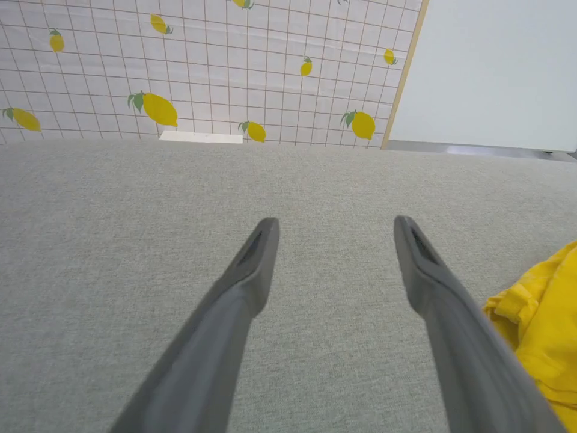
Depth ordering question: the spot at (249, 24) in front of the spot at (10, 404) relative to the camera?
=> No.
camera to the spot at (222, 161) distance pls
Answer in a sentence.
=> The camera depth at the spot at (222, 161) is 14.0 inches.
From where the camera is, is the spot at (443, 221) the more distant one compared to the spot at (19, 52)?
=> No.
